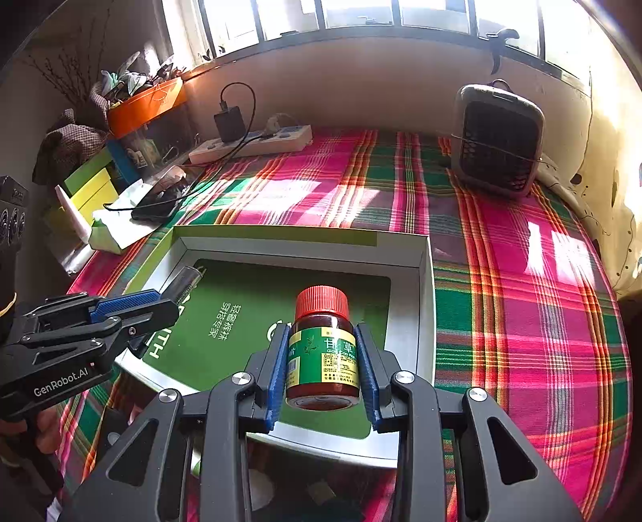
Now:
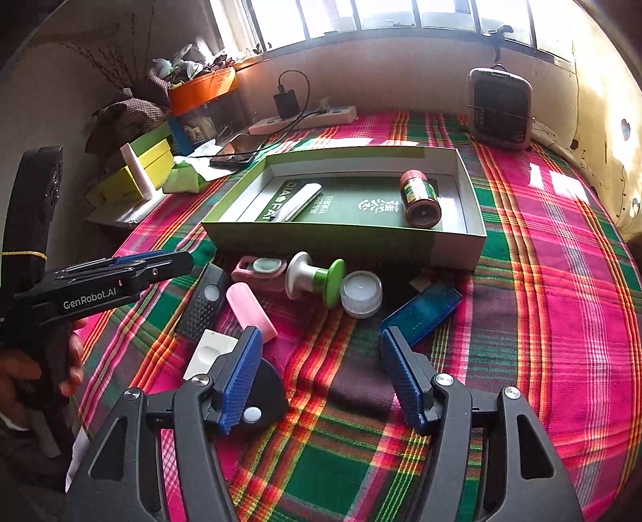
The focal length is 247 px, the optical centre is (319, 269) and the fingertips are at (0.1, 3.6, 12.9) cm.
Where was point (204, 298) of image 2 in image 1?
[108, 443]
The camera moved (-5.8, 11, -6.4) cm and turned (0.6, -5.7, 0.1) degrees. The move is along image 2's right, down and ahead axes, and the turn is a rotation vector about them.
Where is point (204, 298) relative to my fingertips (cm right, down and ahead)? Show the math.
Same point in image 1: (108, 443)
Lens distortion: too large to triangulate
Depth ~ 17.2 cm
Right of the camera ~ -8.7 cm
Down from the camera ~ 2.2 cm
From the fingertips = (right, down, depth) - fingertips = (-8.7, 2.2, 17.2) - (0.1, 3.6, 12.9) = (-8.8, -1.4, 4.3) cm
Would closing now pinch that exact spot? no
